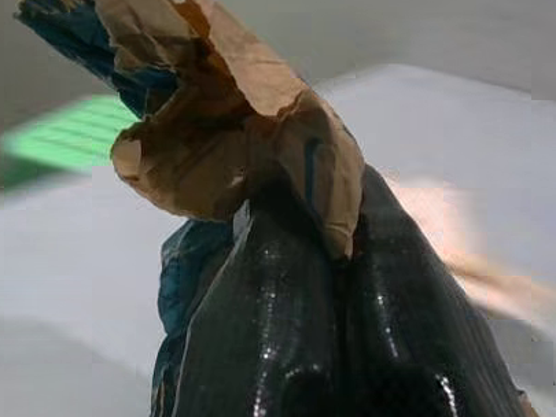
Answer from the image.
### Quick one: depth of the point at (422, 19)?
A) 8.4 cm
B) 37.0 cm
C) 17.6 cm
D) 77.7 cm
D

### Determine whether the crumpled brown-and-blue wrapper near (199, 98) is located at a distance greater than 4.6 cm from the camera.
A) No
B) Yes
B

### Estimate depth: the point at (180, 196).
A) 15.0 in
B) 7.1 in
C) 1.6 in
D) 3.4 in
D

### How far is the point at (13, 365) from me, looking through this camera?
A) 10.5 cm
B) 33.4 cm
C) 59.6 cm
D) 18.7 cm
D

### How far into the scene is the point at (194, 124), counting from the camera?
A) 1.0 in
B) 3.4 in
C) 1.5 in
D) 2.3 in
B

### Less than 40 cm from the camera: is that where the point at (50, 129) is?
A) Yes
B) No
B

